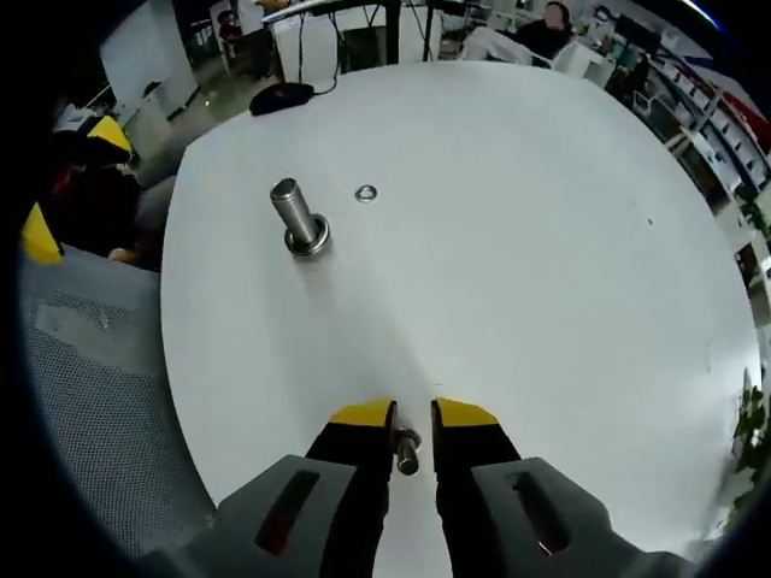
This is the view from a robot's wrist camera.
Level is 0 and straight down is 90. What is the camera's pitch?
68 deg
